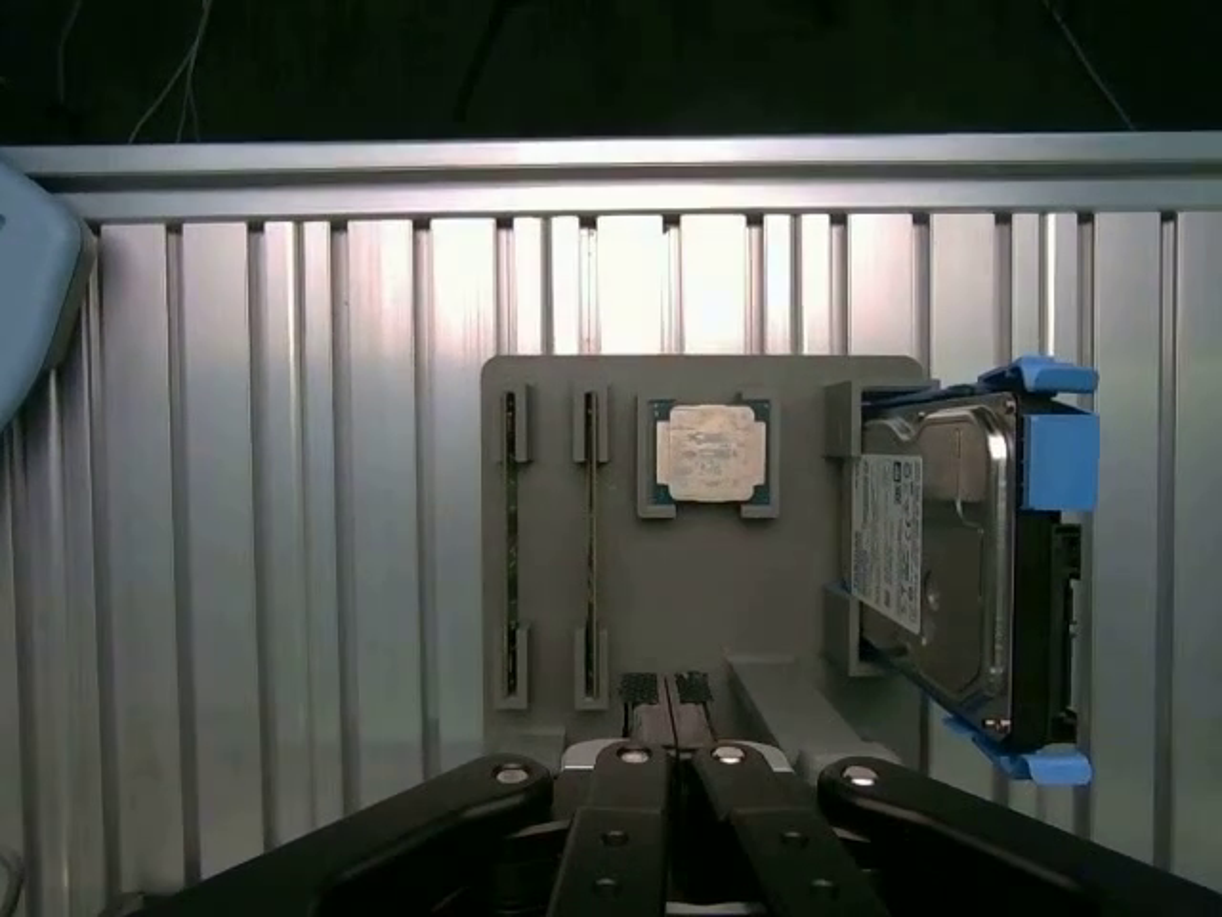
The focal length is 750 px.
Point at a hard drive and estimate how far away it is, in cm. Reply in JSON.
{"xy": [965, 574], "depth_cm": 22.6}
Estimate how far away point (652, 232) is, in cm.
35.8
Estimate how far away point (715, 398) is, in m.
0.35
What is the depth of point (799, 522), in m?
0.35
